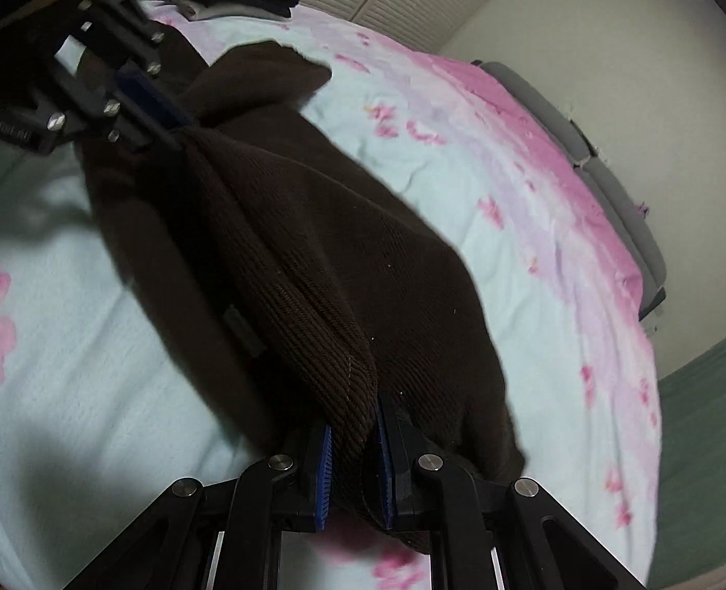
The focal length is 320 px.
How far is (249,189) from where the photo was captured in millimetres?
117

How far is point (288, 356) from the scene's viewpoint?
4.00 inches

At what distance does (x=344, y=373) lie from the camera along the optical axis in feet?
0.33

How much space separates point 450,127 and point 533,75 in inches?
77.93

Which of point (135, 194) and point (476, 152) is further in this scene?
point (476, 152)

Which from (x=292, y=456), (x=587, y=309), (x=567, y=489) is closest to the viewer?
(x=292, y=456)

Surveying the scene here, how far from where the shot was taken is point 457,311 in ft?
0.51

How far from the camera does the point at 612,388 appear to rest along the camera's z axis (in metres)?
0.35

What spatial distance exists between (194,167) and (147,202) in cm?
5.0

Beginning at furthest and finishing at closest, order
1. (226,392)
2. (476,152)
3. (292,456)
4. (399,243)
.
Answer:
(476,152)
(399,243)
(226,392)
(292,456)

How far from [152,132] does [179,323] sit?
0.09 meters

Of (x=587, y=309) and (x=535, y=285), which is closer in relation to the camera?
(x=535, y=285)

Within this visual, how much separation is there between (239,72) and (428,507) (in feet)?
0.94

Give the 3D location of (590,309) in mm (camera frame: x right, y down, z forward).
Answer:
(377, 17, 427)

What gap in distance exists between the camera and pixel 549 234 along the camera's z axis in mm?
489

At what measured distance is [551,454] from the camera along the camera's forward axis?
0.22 metres

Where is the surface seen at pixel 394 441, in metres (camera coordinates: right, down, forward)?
(0.009, 0.041, 0.082)

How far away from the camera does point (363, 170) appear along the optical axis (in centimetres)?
22.6

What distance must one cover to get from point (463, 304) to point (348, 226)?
0.232ft

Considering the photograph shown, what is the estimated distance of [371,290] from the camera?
143 mm

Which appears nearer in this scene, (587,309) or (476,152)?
(587,309)

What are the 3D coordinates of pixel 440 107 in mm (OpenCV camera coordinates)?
(160, -386, 559)

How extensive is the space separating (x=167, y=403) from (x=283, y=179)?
0.357 feet
